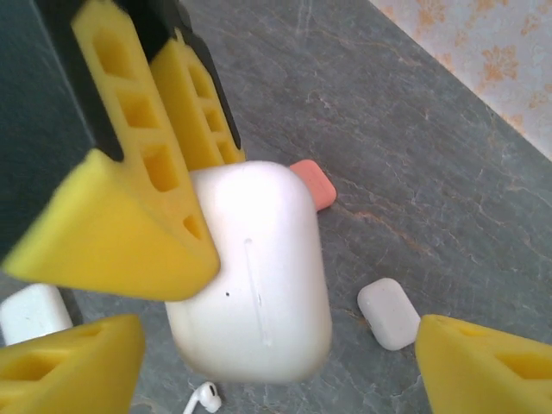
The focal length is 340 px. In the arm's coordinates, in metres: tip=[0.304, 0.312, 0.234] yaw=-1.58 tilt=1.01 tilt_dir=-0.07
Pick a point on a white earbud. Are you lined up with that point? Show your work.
White earbud: pixel (205, 394)
Spot straight below the gripper: (280, 330)
Error right in the picture: about -0.038 m
Error up in the picture: about -0.009 m
Picture right, in the arm's axes = (cos(yaw), sin(yaw)) = (cos(-1.58), sin(-1.58)) = (-0.009, -1.000)
Picture up, in the arm's axes = (-sin(yaw), cos(yaw)) = (1.000, -0.009)
Move = error right * picture right + error up * picture up = -0.038 * (-0.009, -1.000) + (-0.009) * (1.000, -0.009) = (-0.009, 0.038) m
New position = tip + move = (0.304, 0.312) + (-0.009, 0.038) = (0.295, 0.350) m
Length of the move = sqrt((-0.009)^2 + 0.038^2) = 0.039 m
Lined up (within 0.02 m)? 0.039 >= 0.02, so no
